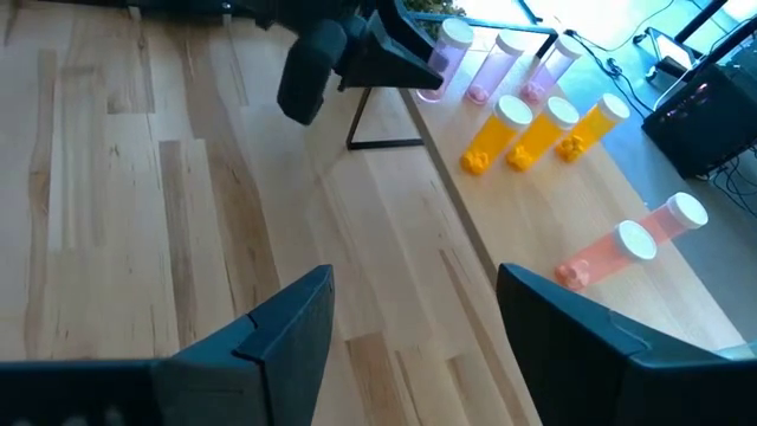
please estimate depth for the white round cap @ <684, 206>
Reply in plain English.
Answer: The camera is separated from the white round cap @ <684, 206> by 266 mm.
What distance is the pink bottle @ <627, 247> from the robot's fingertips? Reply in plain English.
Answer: From the end effector fingertips to the pink bottle @ <627, 247> it is 186 mm.
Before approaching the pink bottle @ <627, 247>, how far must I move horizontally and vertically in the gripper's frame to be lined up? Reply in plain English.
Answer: Aligning the claw with the pink bottle @ <627, 247> in the end effector's frame takes 137 mm right and 46 mm down.
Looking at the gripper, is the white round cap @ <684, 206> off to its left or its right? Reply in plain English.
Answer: To grasp the white round cap @ <684, 206>, the jaws have to slide right.
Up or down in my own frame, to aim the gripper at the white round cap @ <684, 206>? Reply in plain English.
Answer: For pointing at the white round cap @ <684, 206>, the required vertical shift in gripper coordinates is down.
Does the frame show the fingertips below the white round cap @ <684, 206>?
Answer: Yes.
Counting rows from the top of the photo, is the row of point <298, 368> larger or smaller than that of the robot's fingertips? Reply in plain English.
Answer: The row number is larger for point <298, 368>.
